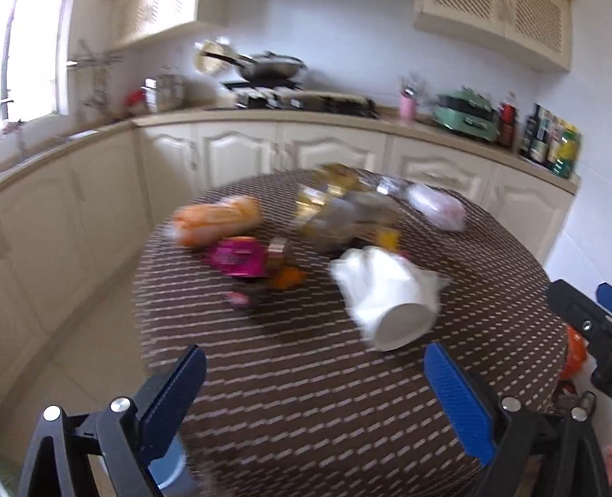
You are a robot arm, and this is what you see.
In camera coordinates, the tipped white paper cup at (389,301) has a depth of 17.9 centimetres.
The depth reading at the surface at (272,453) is 13.7 centimetres.
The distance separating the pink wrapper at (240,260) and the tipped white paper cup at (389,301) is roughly 14.0 centimetres.
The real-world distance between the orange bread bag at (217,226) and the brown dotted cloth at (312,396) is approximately 20.6 centimetres.
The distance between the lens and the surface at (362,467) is 12.8 centimetres.
